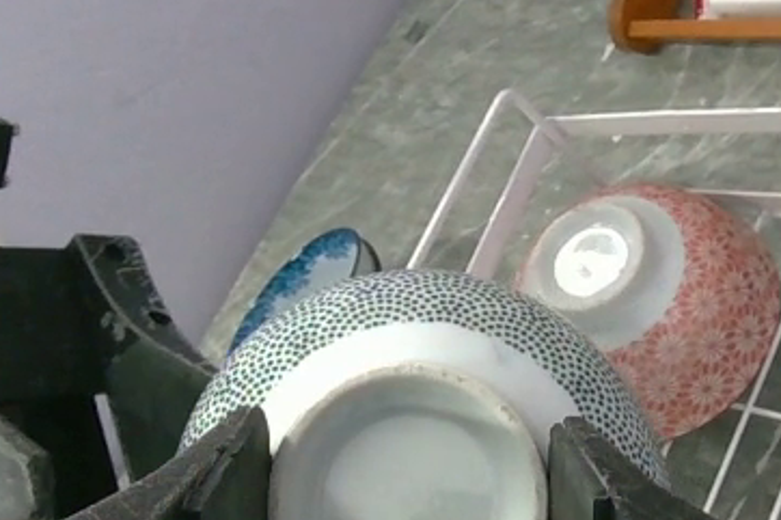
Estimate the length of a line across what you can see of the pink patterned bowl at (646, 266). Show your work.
True size ≈ 9.5 cm
Edges: (582, 204), (752, 379)
Size in the image = √((752 − 582)² + (379 − 204)²) = 244 px
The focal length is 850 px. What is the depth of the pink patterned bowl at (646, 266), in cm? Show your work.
Distance from the camera = focal length × true size ÷ size in the image = 850 × 9.5 ÷ 244 = 33.1 cm
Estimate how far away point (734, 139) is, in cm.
44.4
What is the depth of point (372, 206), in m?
0.647
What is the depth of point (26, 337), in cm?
23.5
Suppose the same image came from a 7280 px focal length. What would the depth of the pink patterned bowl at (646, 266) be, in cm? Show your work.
Distance from the camera = focal length × true size ÷ size in the image = 7280 × 9.5 ÷ 244 = 283.4 cm
